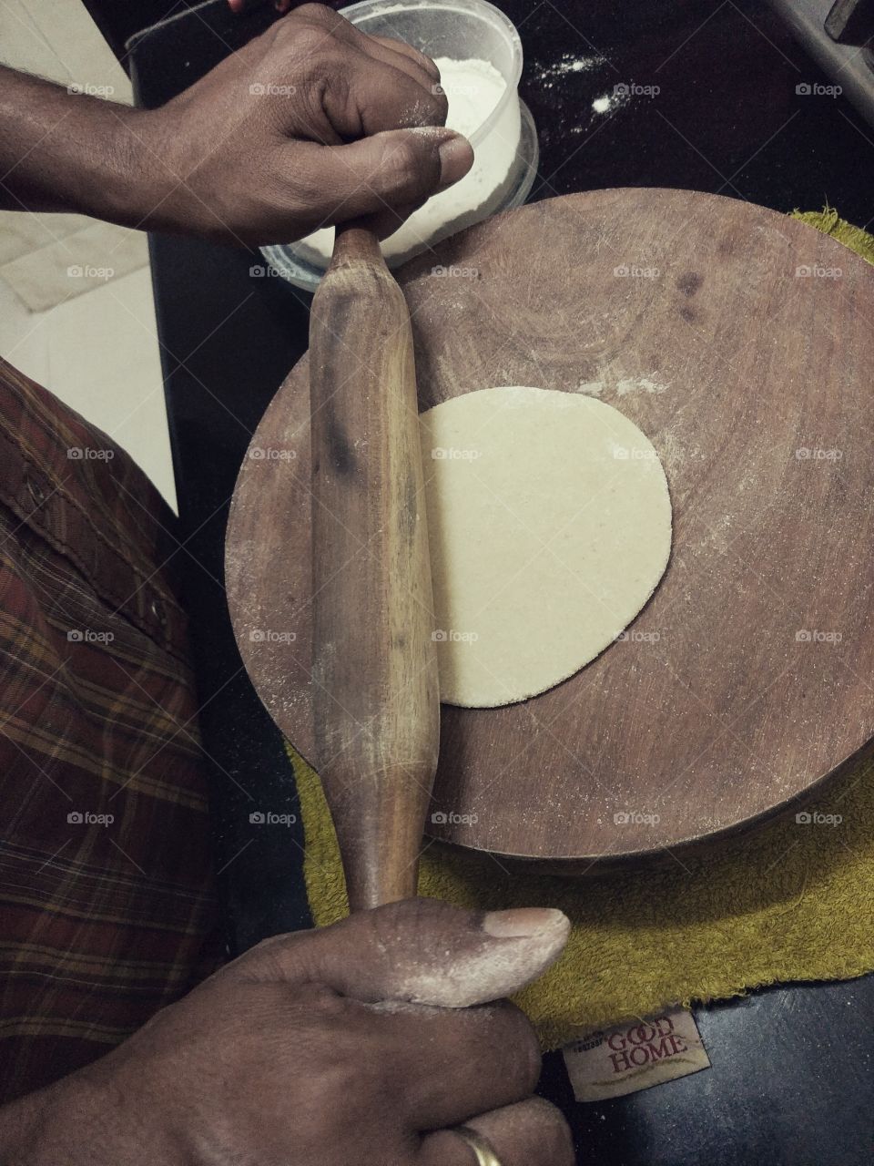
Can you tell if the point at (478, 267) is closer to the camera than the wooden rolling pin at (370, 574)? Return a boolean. False
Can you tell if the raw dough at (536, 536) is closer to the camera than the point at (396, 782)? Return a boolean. False
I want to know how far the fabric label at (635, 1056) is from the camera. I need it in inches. 19.2in.
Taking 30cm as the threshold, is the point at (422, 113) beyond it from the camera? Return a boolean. True
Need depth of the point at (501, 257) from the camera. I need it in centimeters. 52.0cm.
